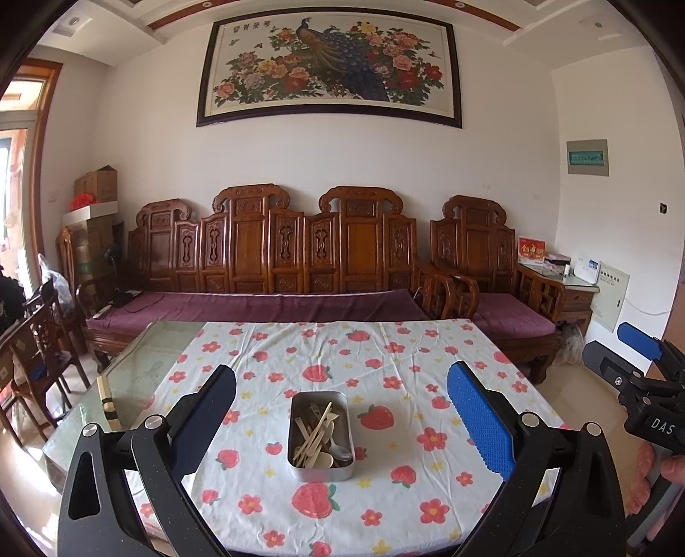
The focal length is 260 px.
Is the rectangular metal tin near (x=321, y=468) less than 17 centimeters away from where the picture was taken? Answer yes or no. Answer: No.
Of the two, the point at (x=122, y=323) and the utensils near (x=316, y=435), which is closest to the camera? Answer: utensils near (x=316, y=435)
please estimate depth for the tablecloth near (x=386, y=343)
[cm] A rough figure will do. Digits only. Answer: 87
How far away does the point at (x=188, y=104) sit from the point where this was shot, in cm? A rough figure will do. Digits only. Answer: 129
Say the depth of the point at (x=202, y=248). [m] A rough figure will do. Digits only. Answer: 1.56
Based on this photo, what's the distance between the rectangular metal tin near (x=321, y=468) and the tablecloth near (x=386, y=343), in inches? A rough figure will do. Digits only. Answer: 21
